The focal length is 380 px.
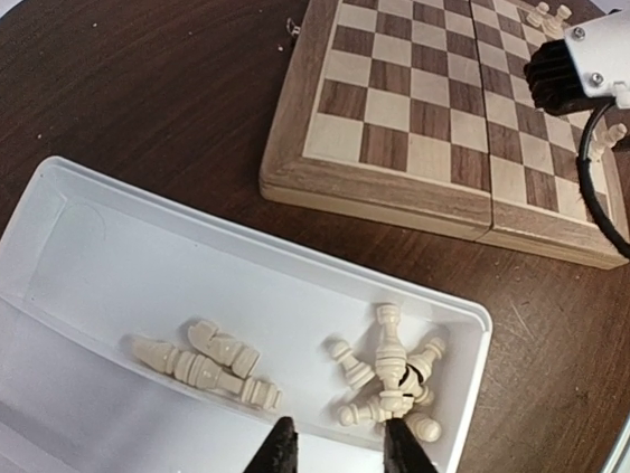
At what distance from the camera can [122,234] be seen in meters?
0.210

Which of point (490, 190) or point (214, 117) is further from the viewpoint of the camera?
point (214, 117)

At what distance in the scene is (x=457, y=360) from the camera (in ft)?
0.619

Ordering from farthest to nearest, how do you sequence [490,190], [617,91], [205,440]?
[490,190] → [205,440] → [617,91]

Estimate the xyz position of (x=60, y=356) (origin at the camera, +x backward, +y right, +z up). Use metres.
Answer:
(-0.182, -0.151, -0.070)

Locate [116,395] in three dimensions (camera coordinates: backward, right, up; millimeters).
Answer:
(-180, -112, -88)

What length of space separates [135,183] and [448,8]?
29.8cm

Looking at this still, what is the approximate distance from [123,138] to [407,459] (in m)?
0.253

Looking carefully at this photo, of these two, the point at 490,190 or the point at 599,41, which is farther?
the point at 490,190

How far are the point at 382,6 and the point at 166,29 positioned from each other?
183mm

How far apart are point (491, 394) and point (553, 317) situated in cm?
7.5

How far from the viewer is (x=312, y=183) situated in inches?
8.30

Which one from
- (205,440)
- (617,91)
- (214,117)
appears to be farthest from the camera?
(214,117)

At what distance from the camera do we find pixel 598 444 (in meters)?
0.197

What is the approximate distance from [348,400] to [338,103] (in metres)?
0.179

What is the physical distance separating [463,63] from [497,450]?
28.2 cm

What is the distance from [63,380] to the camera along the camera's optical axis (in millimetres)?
177

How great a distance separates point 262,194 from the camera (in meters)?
0.227

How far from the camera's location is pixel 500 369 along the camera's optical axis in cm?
21.1

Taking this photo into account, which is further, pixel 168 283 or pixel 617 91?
pixel 168 283

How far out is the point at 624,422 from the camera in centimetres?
20.4

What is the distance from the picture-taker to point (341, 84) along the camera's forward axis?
23.7cm

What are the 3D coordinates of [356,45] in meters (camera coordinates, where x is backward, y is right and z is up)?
(-0.252, 0.029, 0.141)
